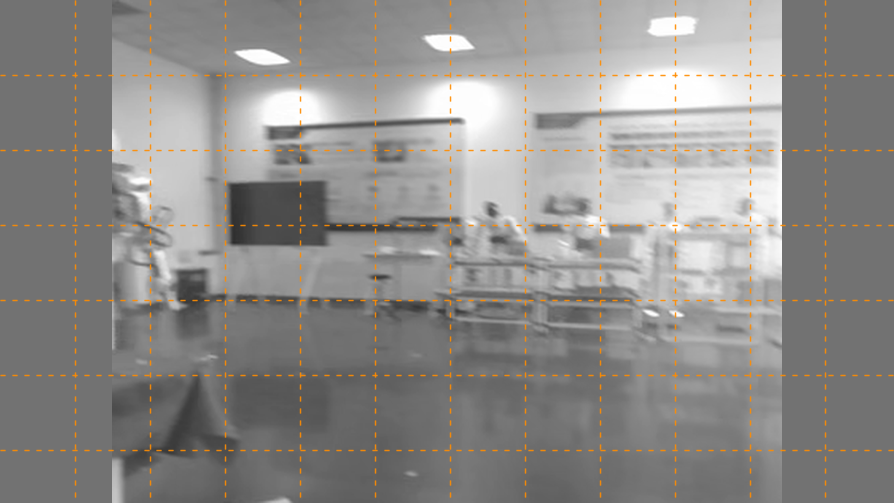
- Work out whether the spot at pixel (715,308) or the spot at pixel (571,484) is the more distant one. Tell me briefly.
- The spot at pixel (715,308).
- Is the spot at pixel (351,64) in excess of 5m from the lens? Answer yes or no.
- Yes
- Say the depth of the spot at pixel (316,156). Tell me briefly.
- 8.73m, roughly.
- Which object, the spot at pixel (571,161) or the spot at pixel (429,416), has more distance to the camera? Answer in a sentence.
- I think the spot at pixel (571,161).
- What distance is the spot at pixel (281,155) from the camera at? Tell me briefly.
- 8.87m from the camera.
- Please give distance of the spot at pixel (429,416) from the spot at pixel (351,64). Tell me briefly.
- roughly 6.12m
